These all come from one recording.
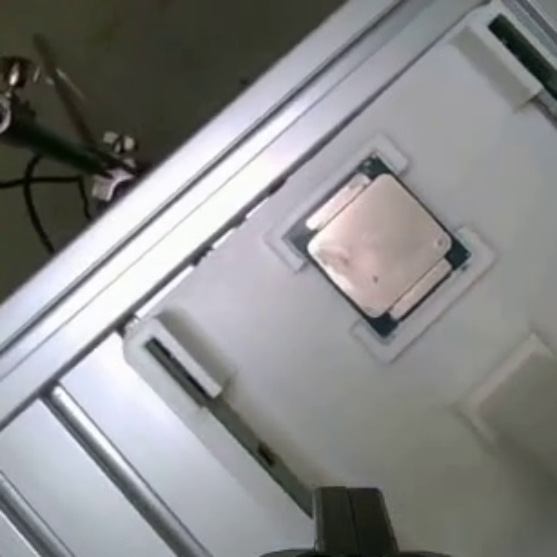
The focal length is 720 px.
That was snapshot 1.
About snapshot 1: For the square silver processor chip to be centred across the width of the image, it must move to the left.
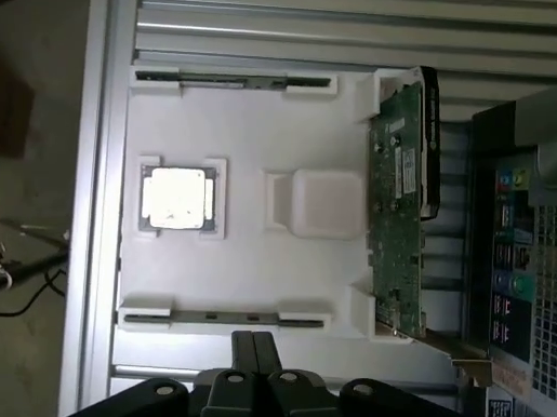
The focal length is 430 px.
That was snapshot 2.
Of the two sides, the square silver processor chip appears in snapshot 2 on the left.
